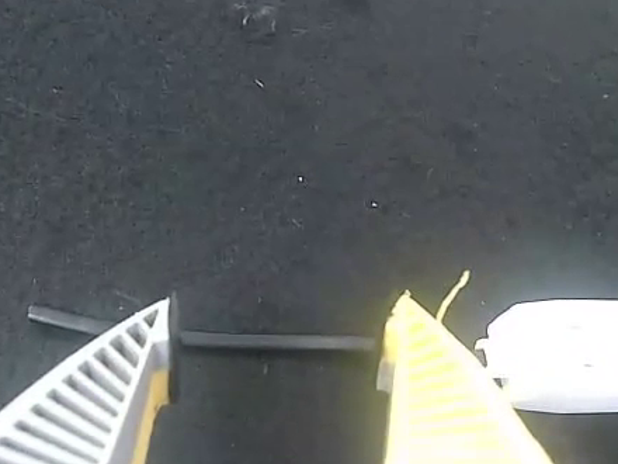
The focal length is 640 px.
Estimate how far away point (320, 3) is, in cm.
27.5
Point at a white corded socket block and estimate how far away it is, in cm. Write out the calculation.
Location: (565, 356)
Edges: (583, 300), (583, 412)
Size in pixels = 412 - 300 = 112 px
Actual size ≈ 3.3 cm
Distance from the camera = focal length × actual size / size in pixels = 640 × 3.3 / 112 = 18.9 cm
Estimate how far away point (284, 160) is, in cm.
22.9
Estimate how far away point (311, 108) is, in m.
0.244
